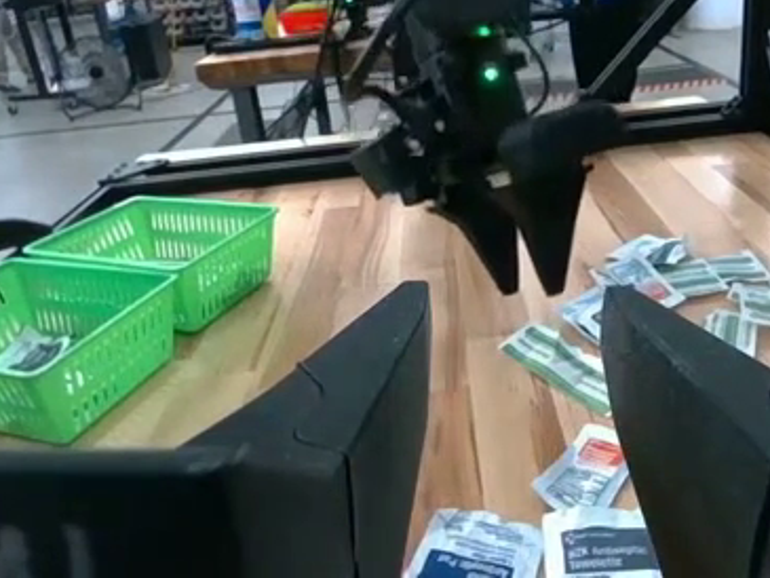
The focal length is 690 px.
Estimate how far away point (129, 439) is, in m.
0.377
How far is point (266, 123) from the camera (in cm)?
203.6
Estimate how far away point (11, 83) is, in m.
5.073
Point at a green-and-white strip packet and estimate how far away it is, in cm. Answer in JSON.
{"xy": [741, 328], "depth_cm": 41.8}
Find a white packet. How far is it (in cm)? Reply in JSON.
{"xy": [581, 482], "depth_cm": 31.8}
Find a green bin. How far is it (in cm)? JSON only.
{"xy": [193, 233], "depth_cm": 57.0}
